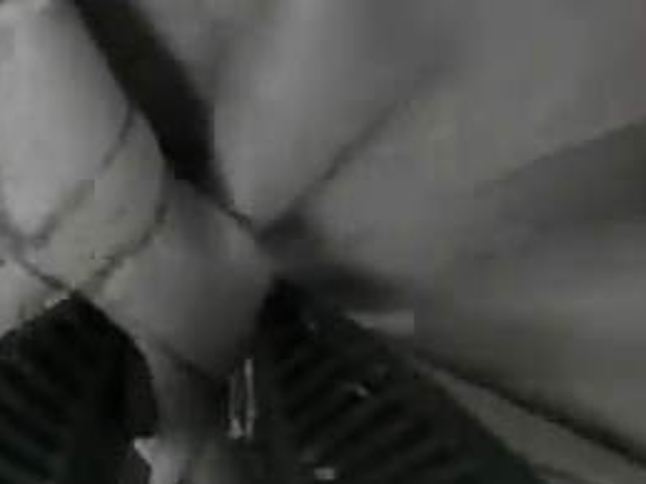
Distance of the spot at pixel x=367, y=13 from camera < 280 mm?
Yes
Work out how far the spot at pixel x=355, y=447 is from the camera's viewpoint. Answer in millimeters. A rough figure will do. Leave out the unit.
122
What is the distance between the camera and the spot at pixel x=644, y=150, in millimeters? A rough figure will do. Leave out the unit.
136
